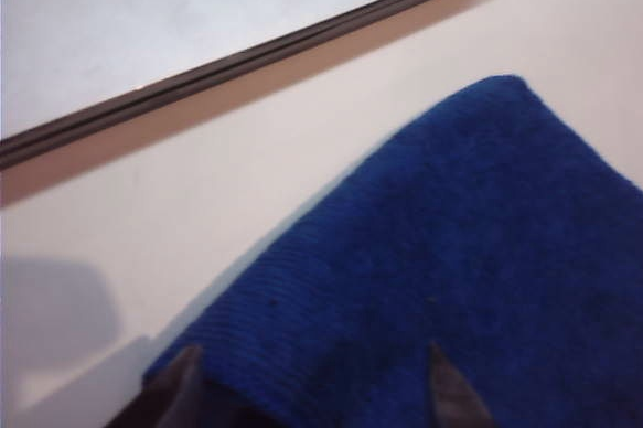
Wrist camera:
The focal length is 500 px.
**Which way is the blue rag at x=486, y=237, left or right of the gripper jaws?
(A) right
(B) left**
(A)

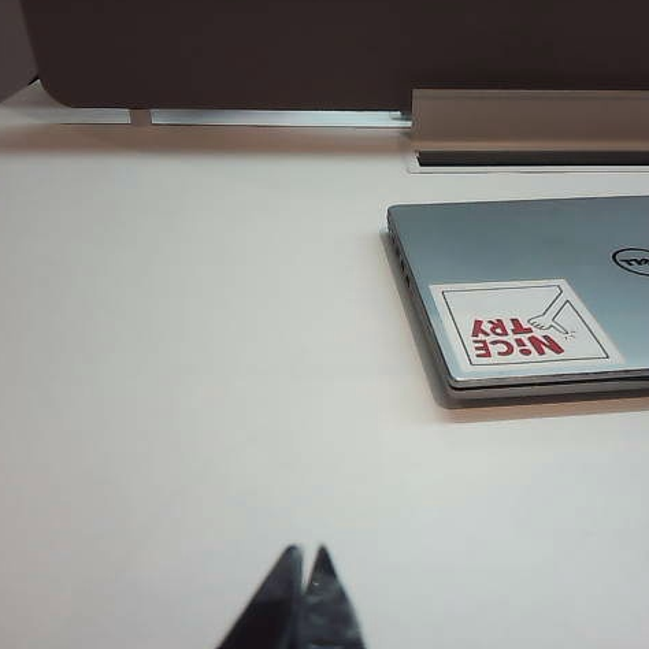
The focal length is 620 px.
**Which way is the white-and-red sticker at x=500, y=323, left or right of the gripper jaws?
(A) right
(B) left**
(A)

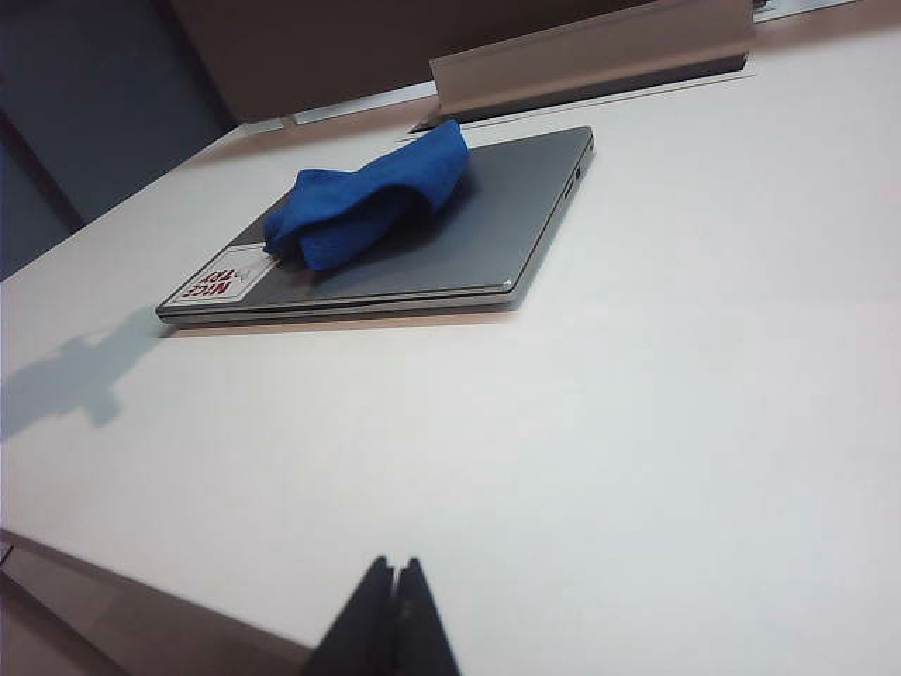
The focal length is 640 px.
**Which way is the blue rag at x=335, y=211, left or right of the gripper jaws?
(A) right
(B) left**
(B)

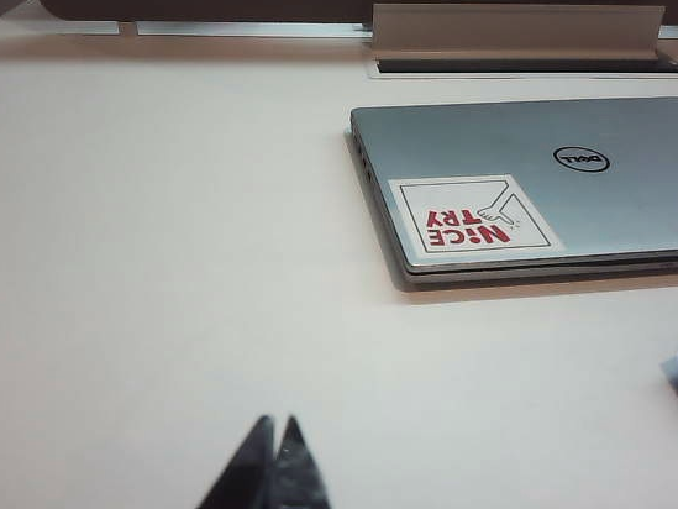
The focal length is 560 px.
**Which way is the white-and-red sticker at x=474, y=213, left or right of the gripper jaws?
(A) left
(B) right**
(B)

